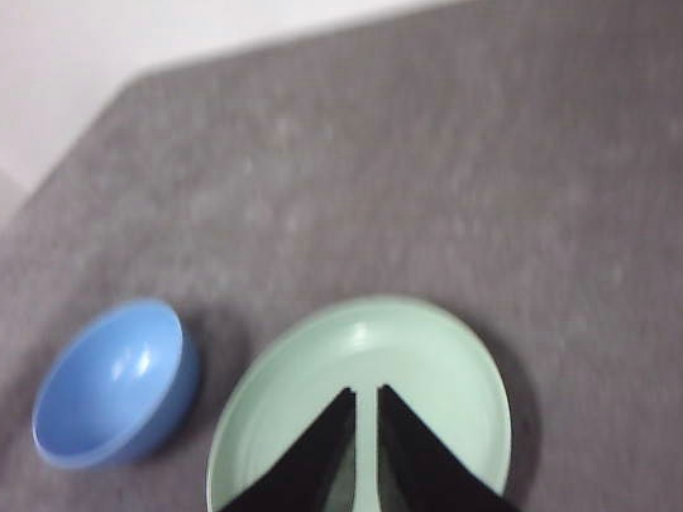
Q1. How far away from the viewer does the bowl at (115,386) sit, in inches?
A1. 19.3

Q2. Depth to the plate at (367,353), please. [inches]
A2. 15.7

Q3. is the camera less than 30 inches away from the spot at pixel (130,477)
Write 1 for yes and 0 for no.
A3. 1

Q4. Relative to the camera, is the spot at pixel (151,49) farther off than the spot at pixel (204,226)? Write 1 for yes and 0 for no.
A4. 1

